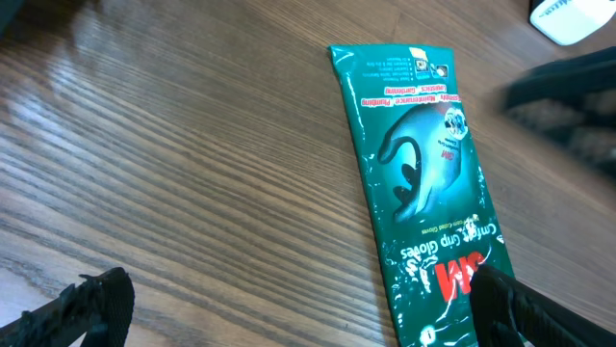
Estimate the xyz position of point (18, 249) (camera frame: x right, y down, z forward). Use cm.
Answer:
(-16.0, 4.1, 17.1)

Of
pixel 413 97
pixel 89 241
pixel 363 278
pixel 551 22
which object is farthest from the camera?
pixel 551 22

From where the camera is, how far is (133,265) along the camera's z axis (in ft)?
0.621

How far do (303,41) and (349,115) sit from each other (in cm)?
7.8

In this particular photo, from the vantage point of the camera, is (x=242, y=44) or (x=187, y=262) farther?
(x=242, y=44)

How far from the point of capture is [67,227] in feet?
0.595

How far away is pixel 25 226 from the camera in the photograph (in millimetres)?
174

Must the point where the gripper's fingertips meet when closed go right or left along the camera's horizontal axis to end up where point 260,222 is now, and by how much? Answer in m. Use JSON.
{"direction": "left", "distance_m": 0.034}

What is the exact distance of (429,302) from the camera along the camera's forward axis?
0.249 m

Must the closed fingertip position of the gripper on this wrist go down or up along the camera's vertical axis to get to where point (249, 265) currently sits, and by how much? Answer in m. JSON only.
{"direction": "down", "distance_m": 0.029}

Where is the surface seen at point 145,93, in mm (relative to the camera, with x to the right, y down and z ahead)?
(-113, -56, 216)

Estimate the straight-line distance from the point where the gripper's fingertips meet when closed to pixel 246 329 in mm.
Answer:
136

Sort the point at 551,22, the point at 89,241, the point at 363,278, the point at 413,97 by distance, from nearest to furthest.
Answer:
the point at 89,241 → the point at 363,278 → the point at 413,97 → the point at 551,22

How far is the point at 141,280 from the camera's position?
0.091m

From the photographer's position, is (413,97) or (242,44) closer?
(242,44)

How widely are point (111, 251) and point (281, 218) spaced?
110 mm

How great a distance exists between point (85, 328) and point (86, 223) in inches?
5.58

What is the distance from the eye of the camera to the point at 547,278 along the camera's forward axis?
326mm

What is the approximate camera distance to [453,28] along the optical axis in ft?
1.196

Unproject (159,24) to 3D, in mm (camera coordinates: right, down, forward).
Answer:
(-111, -111, 230)

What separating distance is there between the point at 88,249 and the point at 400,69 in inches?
10.93

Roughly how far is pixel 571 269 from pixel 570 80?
0.309 metres

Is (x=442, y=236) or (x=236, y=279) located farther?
(x=442, y=236)

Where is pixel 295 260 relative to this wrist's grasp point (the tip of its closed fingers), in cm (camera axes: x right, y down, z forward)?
(-0.9, 2.9, 13.3)

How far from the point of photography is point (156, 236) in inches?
7.78

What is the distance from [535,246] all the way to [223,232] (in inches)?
12.77

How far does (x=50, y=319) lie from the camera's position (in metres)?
0.066
